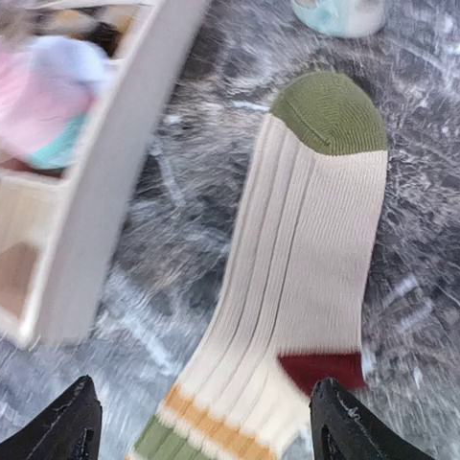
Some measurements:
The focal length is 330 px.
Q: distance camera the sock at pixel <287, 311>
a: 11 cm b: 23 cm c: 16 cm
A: c
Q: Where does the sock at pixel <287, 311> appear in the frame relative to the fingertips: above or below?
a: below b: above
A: b
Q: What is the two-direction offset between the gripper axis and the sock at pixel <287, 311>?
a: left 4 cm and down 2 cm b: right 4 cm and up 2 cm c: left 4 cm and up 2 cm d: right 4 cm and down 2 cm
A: d
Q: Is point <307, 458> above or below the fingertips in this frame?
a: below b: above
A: a
